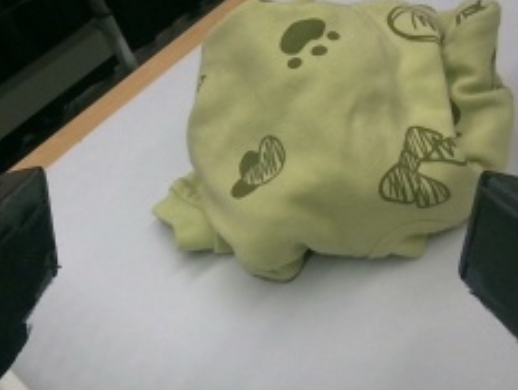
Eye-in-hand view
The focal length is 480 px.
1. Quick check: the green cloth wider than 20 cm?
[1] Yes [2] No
[2]
